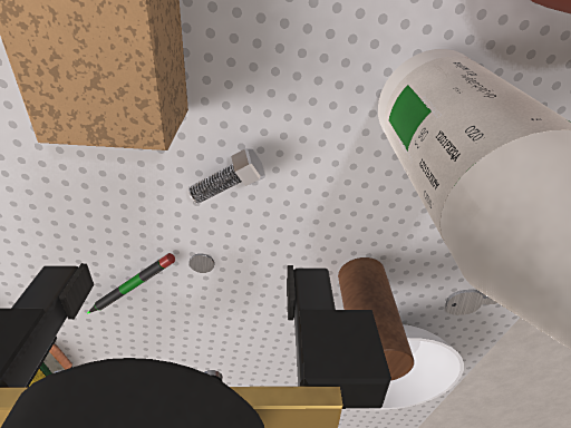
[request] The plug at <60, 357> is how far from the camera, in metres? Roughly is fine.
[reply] roughly 0.33m
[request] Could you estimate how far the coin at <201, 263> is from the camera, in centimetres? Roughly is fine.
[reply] roughly 27cm
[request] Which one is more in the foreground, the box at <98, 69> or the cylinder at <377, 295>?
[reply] the box
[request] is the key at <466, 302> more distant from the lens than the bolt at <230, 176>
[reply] yes
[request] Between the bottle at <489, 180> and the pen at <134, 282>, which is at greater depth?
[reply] the pen
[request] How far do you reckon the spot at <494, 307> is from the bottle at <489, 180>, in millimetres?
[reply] roughly 247mm
